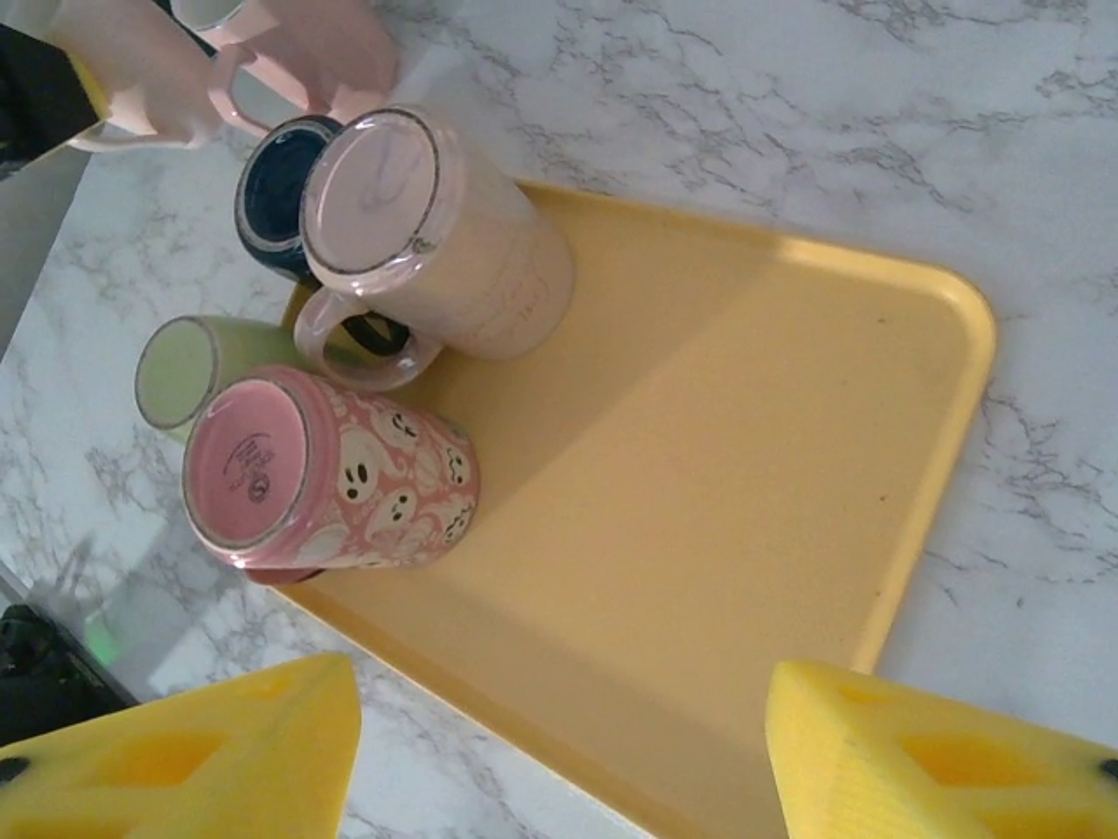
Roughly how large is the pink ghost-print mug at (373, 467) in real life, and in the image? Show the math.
Physical span: about 13.7 cm
Opposite edges: (184, 467), (477, 467)
Span in pixels = 477 - 184 = 293 px
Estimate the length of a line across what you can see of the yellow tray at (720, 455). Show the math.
Physical span: about 27.5 cm
Opposite edges: (515, 744), (812, 242)
Span in pixels = sqrt((812 - 515)^2 + (744 - 242)^2) = 583 px
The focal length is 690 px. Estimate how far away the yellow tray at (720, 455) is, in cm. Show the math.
Distance = focal length * physical span / span in pixels = 690 * 27.5 / 583 = 32.5 cm
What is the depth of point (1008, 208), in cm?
28.9
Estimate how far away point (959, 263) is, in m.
0.293
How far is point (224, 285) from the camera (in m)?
0.486
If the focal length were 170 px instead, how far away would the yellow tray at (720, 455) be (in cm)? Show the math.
Distance = focal length * physical span / span in pixels = 170 * 27.5 / 583 = 8.0 cm
